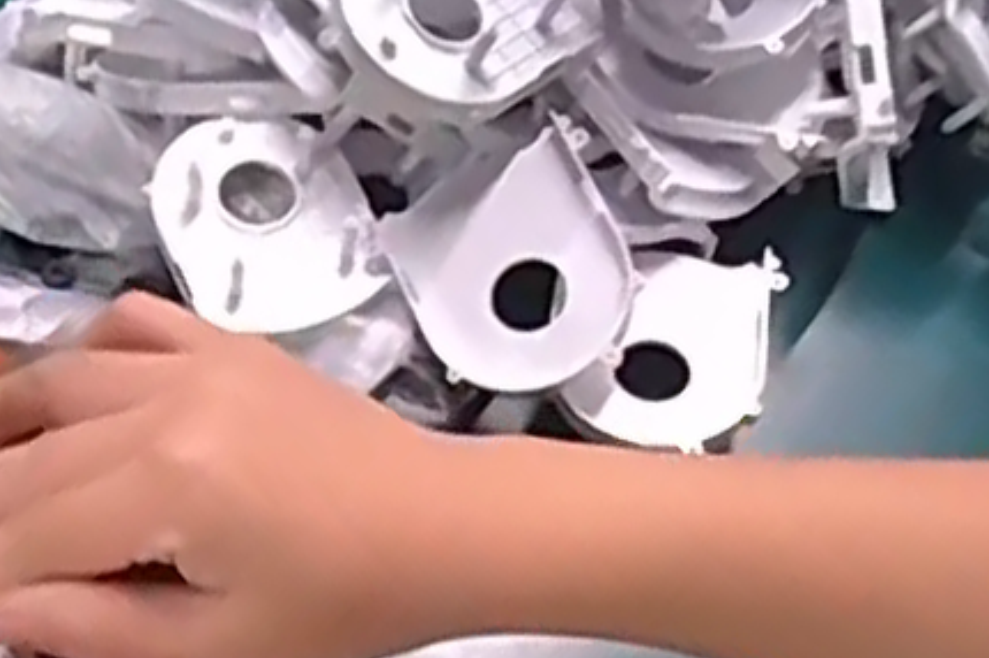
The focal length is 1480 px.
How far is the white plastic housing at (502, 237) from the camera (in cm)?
45.6
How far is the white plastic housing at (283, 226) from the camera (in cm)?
46.8
